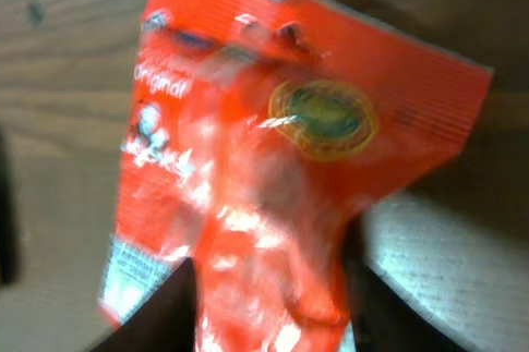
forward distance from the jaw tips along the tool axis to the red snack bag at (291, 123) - 1.9 cm
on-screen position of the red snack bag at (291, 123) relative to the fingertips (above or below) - above
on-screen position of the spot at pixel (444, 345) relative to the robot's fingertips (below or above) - below
